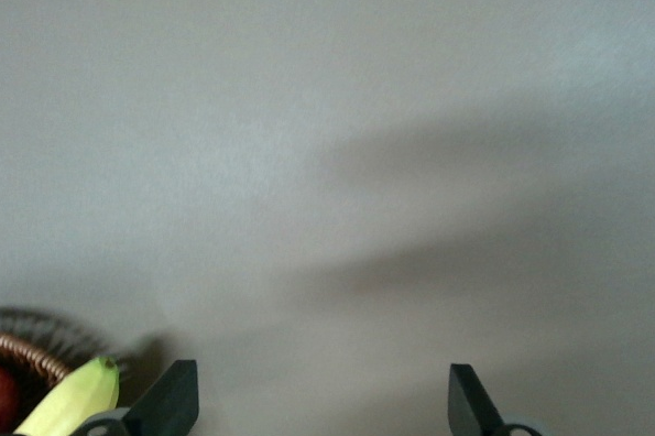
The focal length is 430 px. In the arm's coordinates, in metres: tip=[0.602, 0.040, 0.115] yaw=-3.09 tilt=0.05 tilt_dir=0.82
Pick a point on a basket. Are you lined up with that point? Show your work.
Basket: at (23, 356)
Spot straight below the gripper: (342, 299)
Error right in the image ≈ -0.194 m
Error up in the image ≈ -0.024 m
Image right, in the arm's axes = (cos(yaw), sin(yaw)) = (cos(-3.09), sin(-3.09)) = (-0.999, -0.052)
Image up, in the arm's axes = (-sin(yaw), cos(yaw)) = (0.052, -0.999)
Move = error right × image right + error up × image up = -0.194 × (-0.999, -0.052) + (-0.024) × (0.052, -0.999) = (0.193, 0.034) m
New position = tip + move = (0.602, 0.040) + (0.193, 0.034) = (0.795, 0.074) m
Length of the move = √(0.193² + 0.034²) = 0.196 m
Lined up (within 0.02 m)? 0.196 ≥ 0.02, so no
